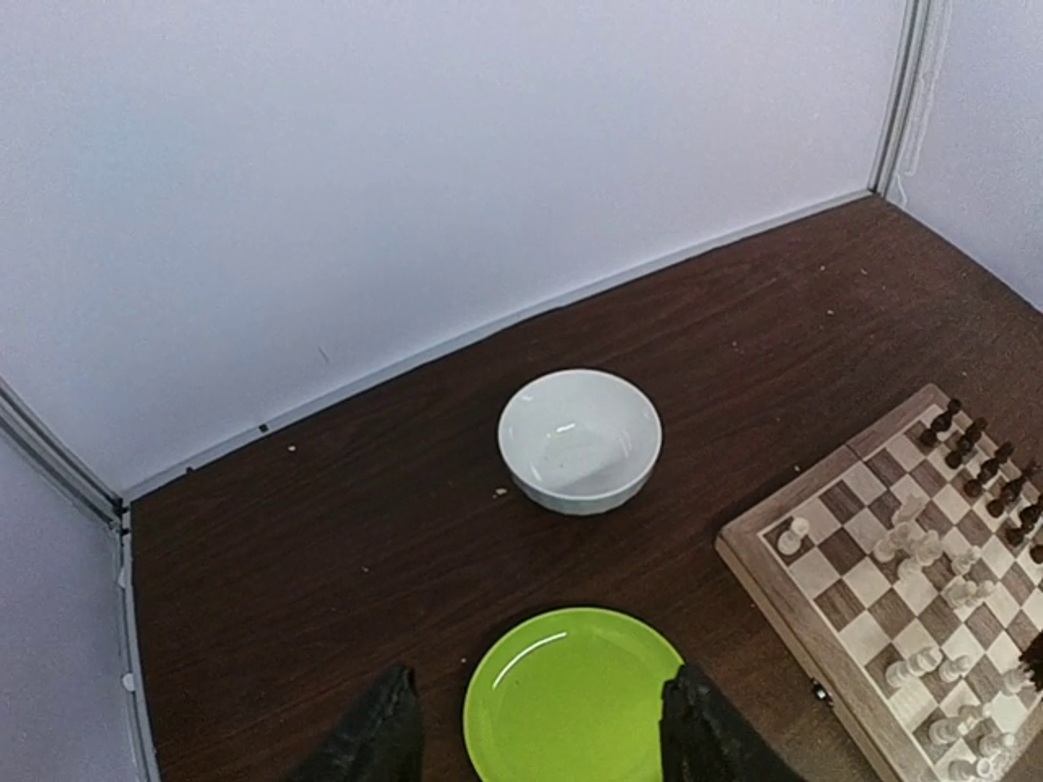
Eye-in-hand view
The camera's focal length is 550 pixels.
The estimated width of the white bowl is 4.6 inches.
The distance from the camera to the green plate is 12.8 inches.
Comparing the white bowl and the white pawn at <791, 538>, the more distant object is the white bowl.
